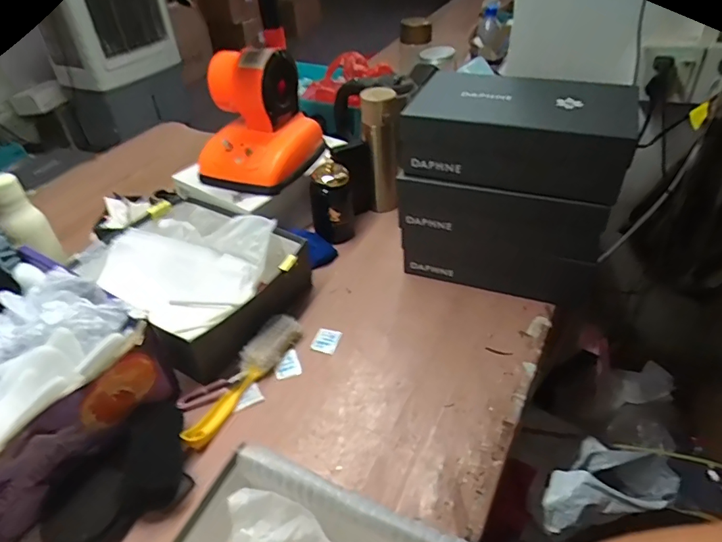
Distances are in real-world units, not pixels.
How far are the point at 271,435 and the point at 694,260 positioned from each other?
0.881 metres

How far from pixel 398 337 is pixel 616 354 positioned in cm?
56.9

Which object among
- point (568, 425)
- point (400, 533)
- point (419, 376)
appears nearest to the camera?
point (400, 533)

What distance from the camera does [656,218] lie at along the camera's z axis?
878mm

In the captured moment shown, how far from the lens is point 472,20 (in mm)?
1696

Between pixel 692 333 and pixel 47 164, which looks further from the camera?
pixel 47 164

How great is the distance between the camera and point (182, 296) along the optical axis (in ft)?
2.569

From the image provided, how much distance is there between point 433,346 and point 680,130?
529 millimetres

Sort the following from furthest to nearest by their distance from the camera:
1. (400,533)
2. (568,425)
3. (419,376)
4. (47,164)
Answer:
(47,164) > (568,425) > (419,376) > (400,533)

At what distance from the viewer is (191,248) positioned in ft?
2.684

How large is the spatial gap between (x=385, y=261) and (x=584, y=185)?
323mm

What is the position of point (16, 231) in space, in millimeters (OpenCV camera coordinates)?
(-516, -60, 723)

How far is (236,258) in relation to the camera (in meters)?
0.805

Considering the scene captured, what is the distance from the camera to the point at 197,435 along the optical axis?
0.618 meters

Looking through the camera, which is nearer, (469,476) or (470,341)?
(469,476)

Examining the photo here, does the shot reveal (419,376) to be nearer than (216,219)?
Yes

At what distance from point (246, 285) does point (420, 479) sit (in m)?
0.417

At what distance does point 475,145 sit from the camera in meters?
0.706

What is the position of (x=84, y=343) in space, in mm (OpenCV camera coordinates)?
(-323, 84, 565)

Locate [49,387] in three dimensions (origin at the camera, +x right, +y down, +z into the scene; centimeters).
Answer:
(-33.1, 12.4, 51.4)

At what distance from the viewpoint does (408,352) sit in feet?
2.334

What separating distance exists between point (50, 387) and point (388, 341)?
1.411ft

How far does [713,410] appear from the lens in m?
0.961
